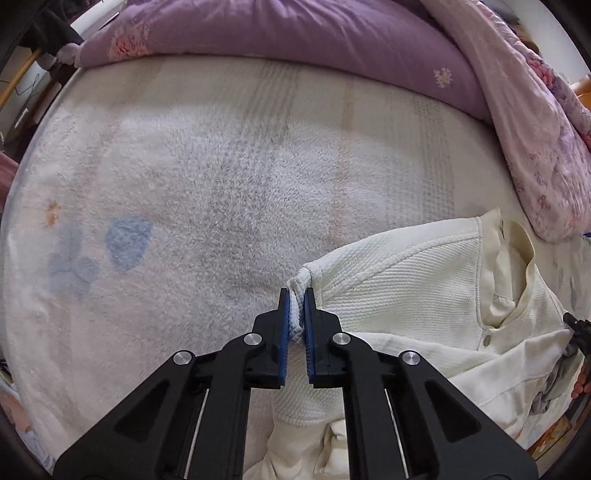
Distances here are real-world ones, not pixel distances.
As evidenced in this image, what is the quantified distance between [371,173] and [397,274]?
0.357 ft

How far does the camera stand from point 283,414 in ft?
0.456

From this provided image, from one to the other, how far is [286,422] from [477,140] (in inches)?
17.78

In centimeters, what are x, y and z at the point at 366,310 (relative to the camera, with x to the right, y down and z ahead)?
(5.2, 5.4, 15.4)

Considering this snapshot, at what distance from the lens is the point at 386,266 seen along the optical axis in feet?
0.530

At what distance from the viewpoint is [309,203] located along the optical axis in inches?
7.99

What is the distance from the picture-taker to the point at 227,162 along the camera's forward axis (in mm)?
204

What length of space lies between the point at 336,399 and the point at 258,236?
15.4 centimetres

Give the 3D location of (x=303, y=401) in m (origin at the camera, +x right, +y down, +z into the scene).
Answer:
(0.006, 0.126, 0.141)

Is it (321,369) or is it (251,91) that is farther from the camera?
(251,91)

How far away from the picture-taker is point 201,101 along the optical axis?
0.216 meters

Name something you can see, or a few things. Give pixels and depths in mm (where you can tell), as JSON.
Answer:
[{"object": "cream waffle-knit shirt", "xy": [406, 291], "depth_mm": 166}, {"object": "white fleece blanket", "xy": [207, 192]}]

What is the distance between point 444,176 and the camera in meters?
0.229

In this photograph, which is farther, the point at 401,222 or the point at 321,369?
the point at 401,222

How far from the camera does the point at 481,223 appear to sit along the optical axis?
0.196 meters

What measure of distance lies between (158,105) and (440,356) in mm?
428

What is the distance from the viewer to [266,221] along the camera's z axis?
19.6 cm
